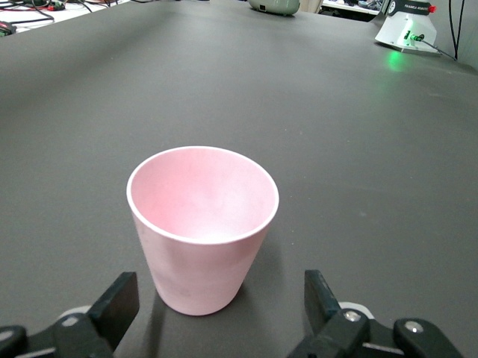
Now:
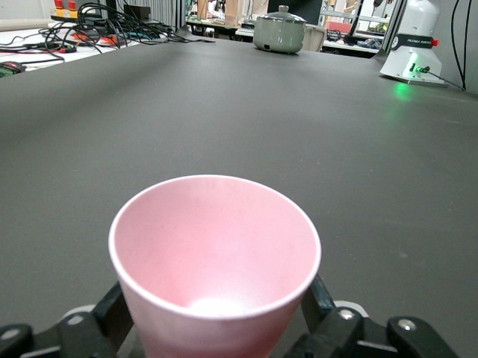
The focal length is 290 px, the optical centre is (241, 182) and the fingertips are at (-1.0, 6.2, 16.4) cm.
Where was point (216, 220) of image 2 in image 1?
[205, 182]
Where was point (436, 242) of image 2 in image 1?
[393, 203]
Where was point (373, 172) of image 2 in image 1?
[349, 142]
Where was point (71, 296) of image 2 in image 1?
[90, 240]
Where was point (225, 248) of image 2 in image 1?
[212, 204]
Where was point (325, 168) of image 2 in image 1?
[306, 137]
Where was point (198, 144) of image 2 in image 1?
[191, 113]
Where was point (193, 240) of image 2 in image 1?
[187, 197]
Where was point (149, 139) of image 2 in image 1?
[145, 107]
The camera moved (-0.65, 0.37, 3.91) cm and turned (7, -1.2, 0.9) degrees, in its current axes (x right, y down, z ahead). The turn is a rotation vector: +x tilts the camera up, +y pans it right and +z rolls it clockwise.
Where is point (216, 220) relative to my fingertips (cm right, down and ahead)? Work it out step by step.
In image 1: (205, 182)
Lens distortion: small
Without the rotation = (205, 182) rotated by (-7, 1.2, -0.9) degrees = (211, 218)
Disparity in x = 211 - 216 = -5 px, too small to triangulate
Estimated depth: about 14.6 cm
Right of the camera = (x - centre x) * depth / focal length = (216 - 241) * 14.6 / 290 = -1.3 cm
Down from the camera = (y - centre y) * depth / focal length = (220 - 182) * 14.6 / 290 = 1.9 cm
Offset = (right, down, depth) - fingertips = (-1.3, 1.9, 14.6) - (-1.0, 6.2, 16.4) = (-0.3, -4.3, -1.8) cm
Would closing now pinch that exact spot? no
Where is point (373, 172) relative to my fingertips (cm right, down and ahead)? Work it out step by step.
In image 1: (349, 142)
Lens distortion: small
Without the rotation = (349, 142) rotated by (-7, 1.2, -0.9) degrees = (355, 176)
Disparity in x = 355 - 373 = -18 px
Pixels from centre = 355 - 241 = 114 px
Depth = (focal length * move right - pixels from centre * move ahead) / disparity = (290 * (-0.65) - 114 * 3.91) / (-18) = (-188.5 - 445.74) / (-18) = -634.24 / (-18) = 35.2 cm
Right of the camera = (x - centre x) * depth / focal length = (373 - 241) * 35.2 / 290 = 16.0 cm
Down from the camera = (y - centre y) * depth / focal length = (172 - 182) * 35.2 / 290 = -1.2 cm
Offset = (right, down, depth) - fingertips = (16.0, -1.2, 35.2) - (-1.0, 6.2, 16.4) = (17.0, -7.4, 18.8) cm
Would closing now pinch that exact spot? no
